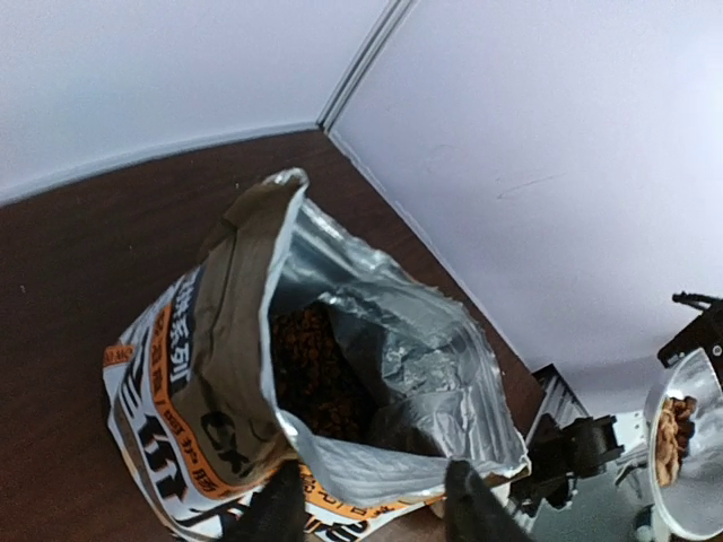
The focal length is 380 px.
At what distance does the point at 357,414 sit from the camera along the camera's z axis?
0.747 feet

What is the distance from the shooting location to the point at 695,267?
47.0cm

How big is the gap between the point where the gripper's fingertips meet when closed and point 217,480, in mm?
63

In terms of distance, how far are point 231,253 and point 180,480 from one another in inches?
3.80

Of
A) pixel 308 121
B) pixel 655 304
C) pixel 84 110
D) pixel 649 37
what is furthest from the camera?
pixel 308 121

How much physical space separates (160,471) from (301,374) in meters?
0.106

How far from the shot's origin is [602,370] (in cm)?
63.5

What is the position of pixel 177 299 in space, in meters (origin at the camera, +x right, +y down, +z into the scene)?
(-0.078, 0.007, 0.141)

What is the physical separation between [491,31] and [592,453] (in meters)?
0.681

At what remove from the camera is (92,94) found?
34.7 centimetres

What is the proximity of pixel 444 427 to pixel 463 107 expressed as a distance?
23.28 inches

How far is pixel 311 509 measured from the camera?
0.150 m

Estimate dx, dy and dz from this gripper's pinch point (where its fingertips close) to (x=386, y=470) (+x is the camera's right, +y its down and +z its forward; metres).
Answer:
(0.004, 0.013, 0.030)

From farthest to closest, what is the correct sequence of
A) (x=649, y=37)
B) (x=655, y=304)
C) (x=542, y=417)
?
(x=542, y=417), (x=655, y=304), (x=649, y=37)

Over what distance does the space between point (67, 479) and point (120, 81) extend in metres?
0.457

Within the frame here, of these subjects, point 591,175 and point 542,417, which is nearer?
point 591,175

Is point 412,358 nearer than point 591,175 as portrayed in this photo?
Yes

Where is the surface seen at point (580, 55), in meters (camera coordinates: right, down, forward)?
(0.330, -0.359, 0.465)

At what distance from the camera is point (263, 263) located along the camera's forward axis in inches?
4.37

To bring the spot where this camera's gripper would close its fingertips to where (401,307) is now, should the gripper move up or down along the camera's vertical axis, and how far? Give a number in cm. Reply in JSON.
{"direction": "up", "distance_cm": 3.9}

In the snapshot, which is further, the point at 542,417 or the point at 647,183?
the point at 542,417

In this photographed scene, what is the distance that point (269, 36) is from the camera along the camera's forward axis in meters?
0.487

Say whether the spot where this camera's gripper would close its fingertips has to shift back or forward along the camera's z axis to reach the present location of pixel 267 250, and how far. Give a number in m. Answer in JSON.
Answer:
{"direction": "forward", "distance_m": 0.021}

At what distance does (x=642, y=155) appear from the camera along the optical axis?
469 mm

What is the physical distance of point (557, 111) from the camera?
0.526 meters

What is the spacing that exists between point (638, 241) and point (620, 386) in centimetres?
29.5

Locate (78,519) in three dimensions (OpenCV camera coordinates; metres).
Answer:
(-0.261, 0.212, 0.223)
